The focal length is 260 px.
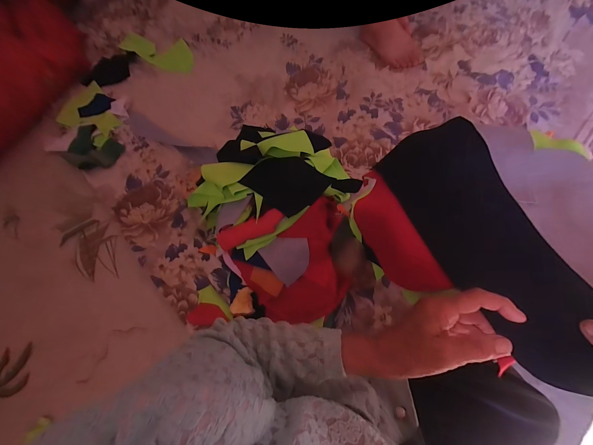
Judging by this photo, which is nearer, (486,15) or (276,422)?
(276,422)

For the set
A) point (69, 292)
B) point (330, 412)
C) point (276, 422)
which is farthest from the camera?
point (69, 292)

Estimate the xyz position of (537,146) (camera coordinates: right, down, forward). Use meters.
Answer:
(0.312, -0.098, 0.337)

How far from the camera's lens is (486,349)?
0.224m

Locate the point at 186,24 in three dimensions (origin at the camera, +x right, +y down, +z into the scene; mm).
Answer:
(-376, -675, 887)

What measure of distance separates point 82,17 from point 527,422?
1.537 meters

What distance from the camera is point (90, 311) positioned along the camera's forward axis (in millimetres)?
585

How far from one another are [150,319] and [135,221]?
0.772 ft

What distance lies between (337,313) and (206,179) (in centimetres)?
42.7

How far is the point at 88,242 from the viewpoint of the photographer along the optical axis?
0.612 meters

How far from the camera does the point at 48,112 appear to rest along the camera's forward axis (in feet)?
2.378

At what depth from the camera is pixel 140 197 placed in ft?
2.156

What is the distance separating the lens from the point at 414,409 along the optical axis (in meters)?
0.367

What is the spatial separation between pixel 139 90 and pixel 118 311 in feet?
2.023

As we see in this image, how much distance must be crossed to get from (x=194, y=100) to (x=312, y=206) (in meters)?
0.519

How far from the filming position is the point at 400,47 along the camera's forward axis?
30.47 inches

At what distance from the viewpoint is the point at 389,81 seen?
2.478 ft

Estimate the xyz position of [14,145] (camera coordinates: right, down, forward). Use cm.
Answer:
(-70.0, -19.1, 64.6)

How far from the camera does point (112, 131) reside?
68.9 cm

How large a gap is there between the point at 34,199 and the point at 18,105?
0.929 feet

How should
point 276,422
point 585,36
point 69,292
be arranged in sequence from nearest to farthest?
point 276,422 < point 69,292 < point 585,36

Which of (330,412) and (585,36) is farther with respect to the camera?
(585,36)

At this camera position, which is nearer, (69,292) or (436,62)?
(69,292)
